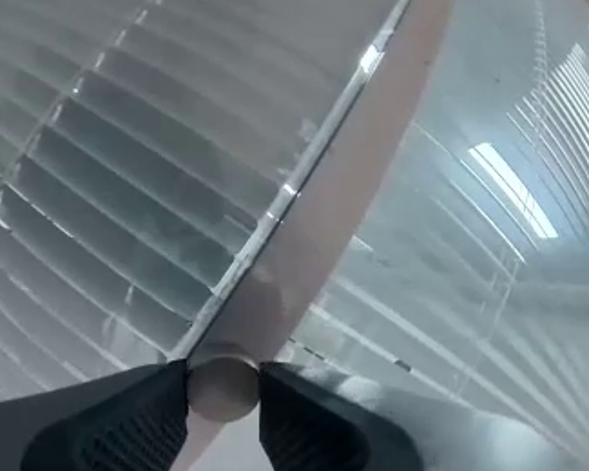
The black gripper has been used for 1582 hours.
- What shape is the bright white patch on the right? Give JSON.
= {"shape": "rectangle"}
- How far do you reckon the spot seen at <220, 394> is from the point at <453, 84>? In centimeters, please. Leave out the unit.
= 21.9
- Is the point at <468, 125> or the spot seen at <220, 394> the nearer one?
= spot seen at <220, 394>
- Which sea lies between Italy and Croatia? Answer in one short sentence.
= The Adriatic Sea lies between Italy and Croatia.
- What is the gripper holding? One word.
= Ball
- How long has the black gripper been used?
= 1582 hours
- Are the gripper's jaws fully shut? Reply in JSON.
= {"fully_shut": false}
